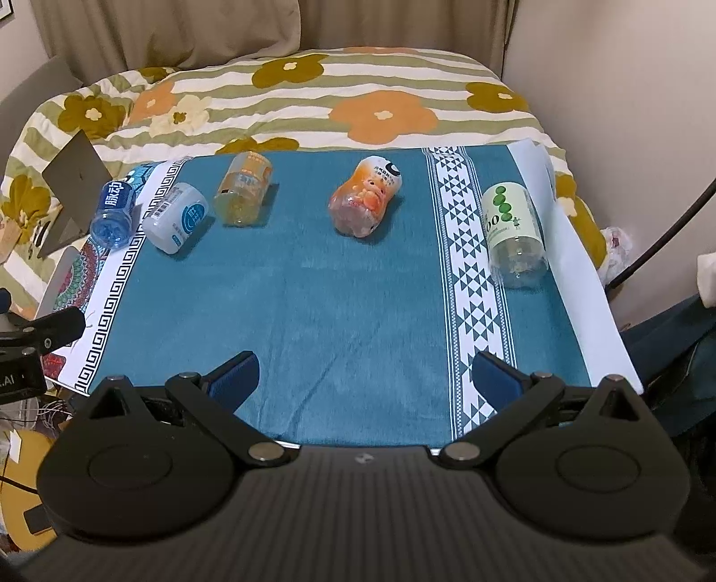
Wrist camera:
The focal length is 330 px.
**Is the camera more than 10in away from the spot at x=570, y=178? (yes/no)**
Yes

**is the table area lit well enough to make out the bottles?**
Yes, evenly lit and clear

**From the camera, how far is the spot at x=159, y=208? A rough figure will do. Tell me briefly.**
Approximately 13in.

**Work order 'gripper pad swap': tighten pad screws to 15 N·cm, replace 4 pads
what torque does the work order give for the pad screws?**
The pad screws should be tightened to 15 N·cm.

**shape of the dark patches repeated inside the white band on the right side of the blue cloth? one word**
Triangular

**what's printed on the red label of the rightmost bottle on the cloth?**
That label isn't red, it's white and pale green with green round shapes on it.

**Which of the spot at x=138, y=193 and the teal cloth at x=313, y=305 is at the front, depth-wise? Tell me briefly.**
The teal cloth at x=313, y=305, I think.

